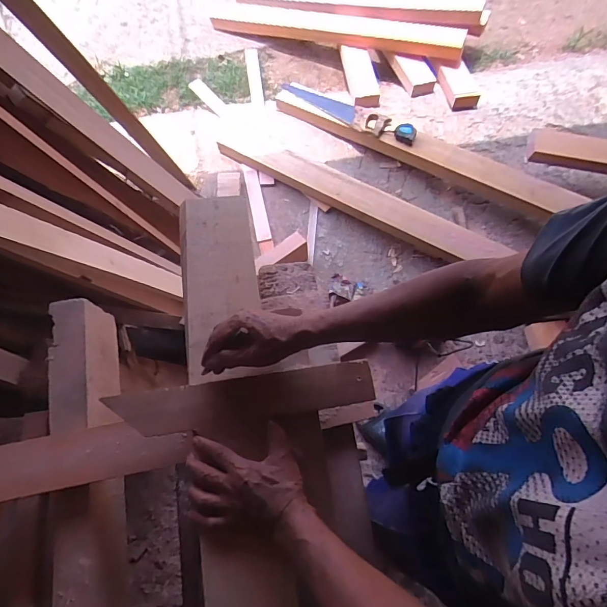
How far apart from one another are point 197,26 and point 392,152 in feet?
4.167

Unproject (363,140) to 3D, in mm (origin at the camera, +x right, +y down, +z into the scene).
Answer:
(244, -666, 1656)

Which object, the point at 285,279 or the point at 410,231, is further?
the point at 410,231

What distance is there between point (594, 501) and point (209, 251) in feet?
1.845

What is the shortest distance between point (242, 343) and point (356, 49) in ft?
6.163

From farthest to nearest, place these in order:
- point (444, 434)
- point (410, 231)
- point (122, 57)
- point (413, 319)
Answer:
point (122, 57) → point (410, 231) → point (413, 319) → point (444, 434)

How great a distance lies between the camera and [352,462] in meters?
0.667

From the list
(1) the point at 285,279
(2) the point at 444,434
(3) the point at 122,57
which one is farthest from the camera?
(3) the point at 122,57

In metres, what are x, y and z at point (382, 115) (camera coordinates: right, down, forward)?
(0.324, -0.773, 1.671)

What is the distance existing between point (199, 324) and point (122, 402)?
15.0 cm

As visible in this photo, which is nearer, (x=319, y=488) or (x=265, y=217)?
(x=319, y=488)

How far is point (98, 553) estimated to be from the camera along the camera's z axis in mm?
598

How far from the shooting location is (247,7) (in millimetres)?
2014

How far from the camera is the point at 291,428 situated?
570 mm

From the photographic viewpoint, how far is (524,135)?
175.4cm

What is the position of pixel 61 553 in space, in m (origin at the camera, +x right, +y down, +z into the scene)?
(-0.345, 0.357, 0.580)

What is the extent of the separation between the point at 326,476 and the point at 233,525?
0.595ft

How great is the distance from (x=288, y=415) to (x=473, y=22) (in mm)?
2091

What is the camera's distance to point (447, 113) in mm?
1793

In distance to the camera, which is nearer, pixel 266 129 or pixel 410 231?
pixel 410 231

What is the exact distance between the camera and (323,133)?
1674mm

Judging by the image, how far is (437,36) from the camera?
183.4 centimetres

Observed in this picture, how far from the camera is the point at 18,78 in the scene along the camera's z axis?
76.8cm
